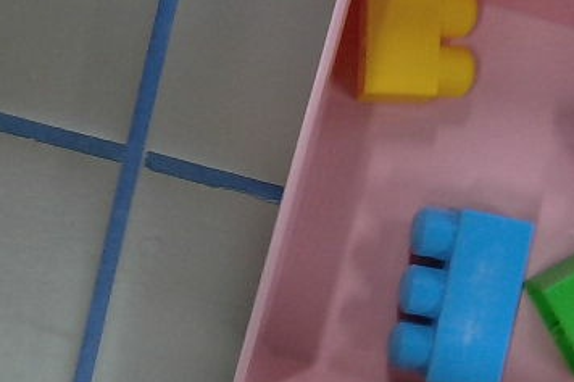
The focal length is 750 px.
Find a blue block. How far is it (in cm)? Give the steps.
Position in the image: (458, 300)
Edges: (400, 287), (515, 311)
Size in the image = √((515 − 400)² + (311 − 287)²) = 117 px
Actual size ≈ 6.1 cm
Distance = focal length × actual size ÷ size in the image = 750 × 6.1 ÷ 117 = 39.1 cm
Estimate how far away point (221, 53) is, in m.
0.410
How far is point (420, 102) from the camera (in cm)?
41.0
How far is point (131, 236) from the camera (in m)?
0.419
